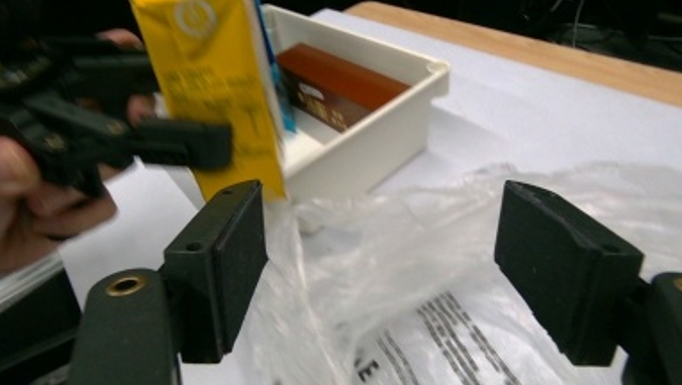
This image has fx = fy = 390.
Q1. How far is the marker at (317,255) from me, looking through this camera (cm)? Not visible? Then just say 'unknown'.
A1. unknown

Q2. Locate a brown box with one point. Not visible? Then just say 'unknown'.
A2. (341,81)

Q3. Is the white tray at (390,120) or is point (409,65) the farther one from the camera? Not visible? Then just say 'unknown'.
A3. Point (409,65) lies farther out.

